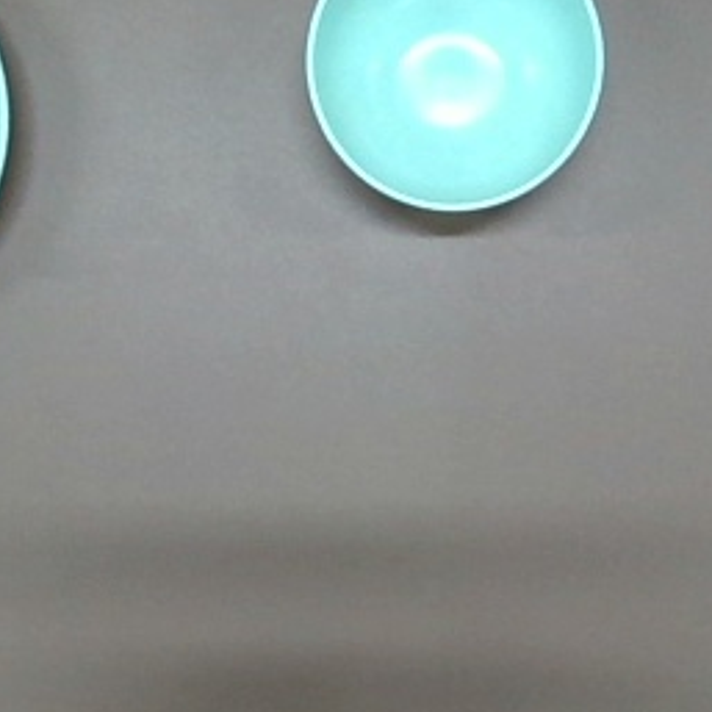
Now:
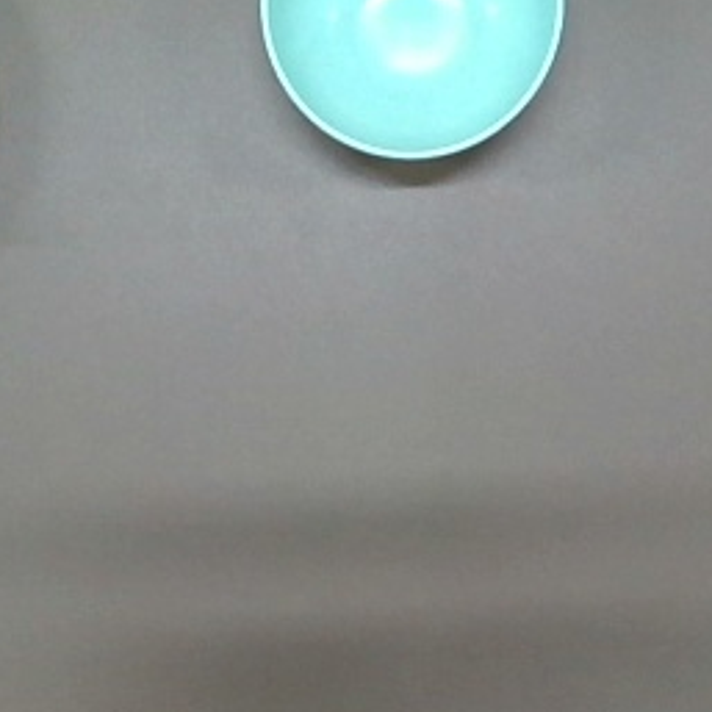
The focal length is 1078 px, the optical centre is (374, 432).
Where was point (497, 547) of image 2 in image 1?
[512, 594]
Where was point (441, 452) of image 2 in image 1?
[461, 499]
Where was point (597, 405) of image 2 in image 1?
[615, 458]
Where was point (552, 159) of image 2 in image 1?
[581, 215]
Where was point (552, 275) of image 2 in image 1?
[577, 329]
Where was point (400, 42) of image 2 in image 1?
[437, 96]
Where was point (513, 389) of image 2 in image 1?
[534, 439]
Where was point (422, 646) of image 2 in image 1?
[434, 691]
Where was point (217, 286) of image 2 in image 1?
[246, 326]
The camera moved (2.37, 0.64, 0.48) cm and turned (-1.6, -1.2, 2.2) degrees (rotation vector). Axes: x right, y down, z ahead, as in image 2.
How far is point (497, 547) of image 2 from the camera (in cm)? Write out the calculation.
Match in image 1: (512, 594)
Lens distortion: small
With the camera's turn undone = (512, 594) rotated by (1.6, 1.2, -2.2) degrees = (540, 558)
Shift in x = 540 - 497 = 43 px
Pixels from centre = 540 - 374 = 166 px
Depth = (focal length * move right - pixels from centre * move ahead) / shift = (1078 * 2.37 - 166 * 0.48) / 43 = (2554.86 - 79.68) / 43 = 2475.18 / 43 = 57.6 cm
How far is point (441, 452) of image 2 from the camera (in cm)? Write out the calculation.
Match in image 1: (461, 499)
Lens distortion: small
With the camera's turn undone = (461, 499) rotated by (1.6, 1.2, -2.2) degrees = (486, 465)
Shift in x = 486 - 441 = 45 px
Pixels from centre = 486 - 374 = 112 px
Depth = (focal length * move right - pixels from centre * move ahead) / shift = (1078 * 2.37 - 112 * 0.48) / 45 = (2554.86 - 53.76) / 45 = 2501.1 / 45 = 55.6 cm
